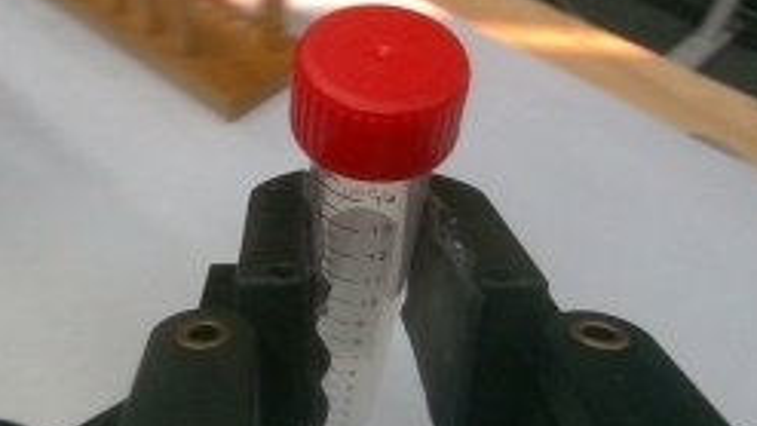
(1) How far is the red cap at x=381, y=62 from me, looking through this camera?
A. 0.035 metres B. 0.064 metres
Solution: B
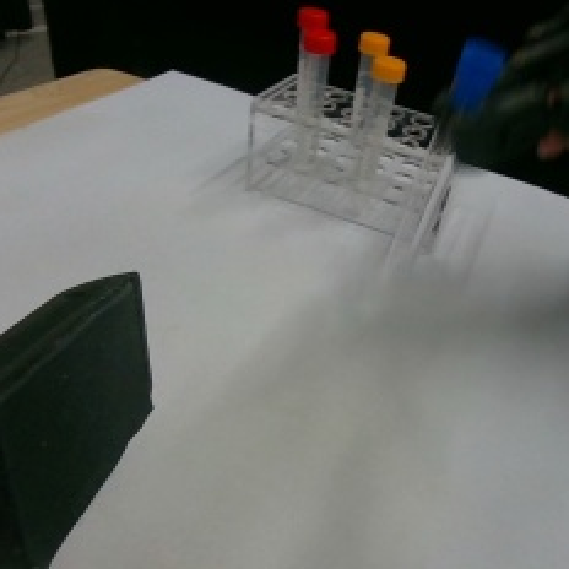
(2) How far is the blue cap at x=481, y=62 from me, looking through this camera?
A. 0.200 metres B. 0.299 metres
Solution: A
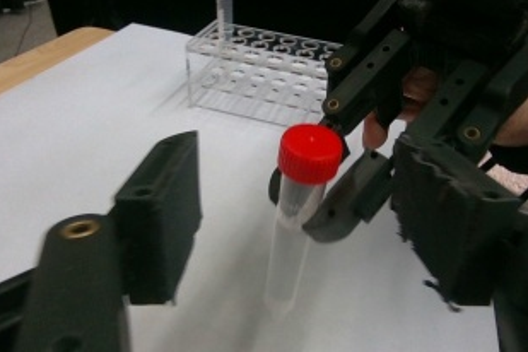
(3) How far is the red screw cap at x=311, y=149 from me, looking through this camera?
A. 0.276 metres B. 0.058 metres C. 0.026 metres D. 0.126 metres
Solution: D
